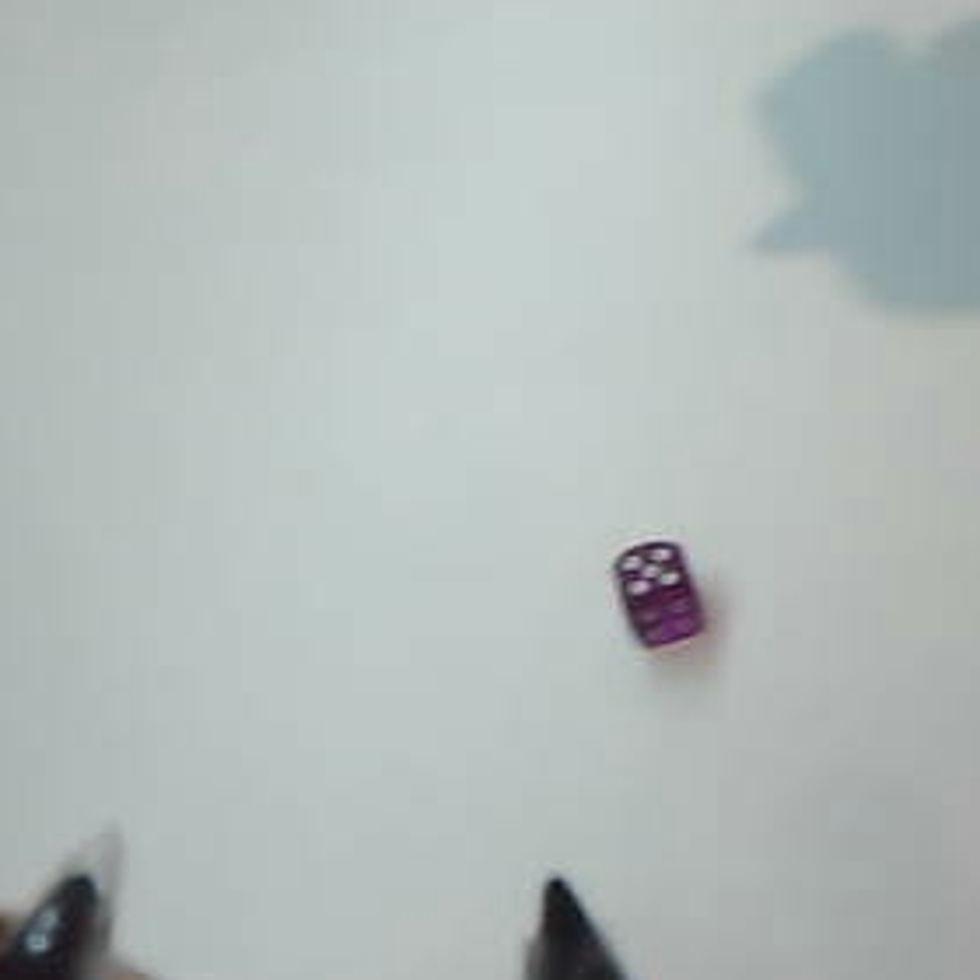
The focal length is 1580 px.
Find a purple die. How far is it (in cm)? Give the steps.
Position in the image: (659, 596)
Edges: (641, 543), (674, 642)
Apparent size = √((674 - 641)² + (642 - 543)²) = 104 px
Physical size ≈ 1.7 cm
Depth = focal length × physical size / apparent size = 1580 × 1.7 / 104 = 25.8 cm
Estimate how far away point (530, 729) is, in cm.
25.3
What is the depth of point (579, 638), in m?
0.263
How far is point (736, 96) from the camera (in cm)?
35.0
